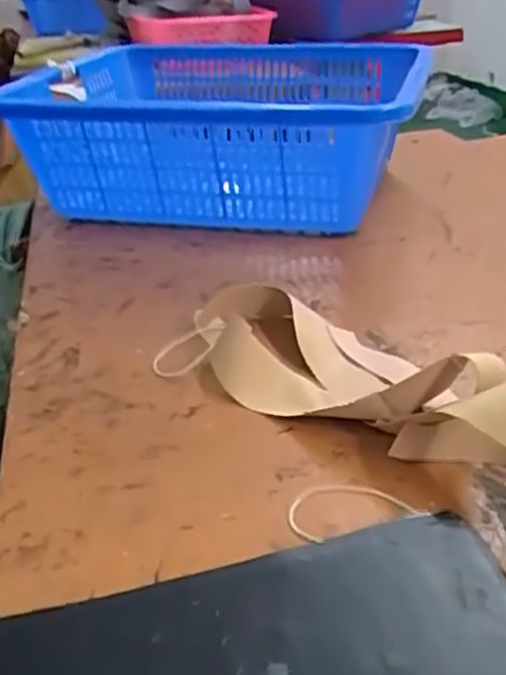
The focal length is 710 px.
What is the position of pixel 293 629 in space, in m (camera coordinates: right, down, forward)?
(0.021, 0.154, 0.368)

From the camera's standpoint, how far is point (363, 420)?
0.527 m

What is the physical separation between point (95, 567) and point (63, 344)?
27.3 centimetres

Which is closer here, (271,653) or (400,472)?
(271,653)

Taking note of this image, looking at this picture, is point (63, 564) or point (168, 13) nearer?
point (63, 564)

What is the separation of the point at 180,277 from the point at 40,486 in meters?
0.345

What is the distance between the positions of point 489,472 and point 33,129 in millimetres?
633

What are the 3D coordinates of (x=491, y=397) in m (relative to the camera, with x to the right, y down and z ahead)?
(0.155, 0.039, 0.452)

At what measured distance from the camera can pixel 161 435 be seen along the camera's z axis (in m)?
0.545

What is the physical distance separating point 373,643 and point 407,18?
5.776 feet

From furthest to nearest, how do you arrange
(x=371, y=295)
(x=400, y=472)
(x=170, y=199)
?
1. (x=170, y=199)
2. (x=371, y=295)
3. (x=400, y=472)

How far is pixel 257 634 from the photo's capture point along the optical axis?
36.8 centimetres

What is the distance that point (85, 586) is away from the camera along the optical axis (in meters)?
0.430

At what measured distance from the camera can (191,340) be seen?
0.663 metres

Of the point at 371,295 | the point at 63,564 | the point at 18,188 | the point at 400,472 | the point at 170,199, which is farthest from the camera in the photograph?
the point at 18,188

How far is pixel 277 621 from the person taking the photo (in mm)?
373

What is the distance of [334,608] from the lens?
0.377 metres

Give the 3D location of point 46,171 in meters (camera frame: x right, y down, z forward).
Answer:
(-0.245, -0.197, 0.864)

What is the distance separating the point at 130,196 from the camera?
876mm

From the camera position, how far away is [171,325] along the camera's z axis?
690 mm

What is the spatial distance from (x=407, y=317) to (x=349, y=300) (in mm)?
68

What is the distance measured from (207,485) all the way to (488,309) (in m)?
0.340

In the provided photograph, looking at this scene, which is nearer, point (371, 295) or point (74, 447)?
point (74, 447)
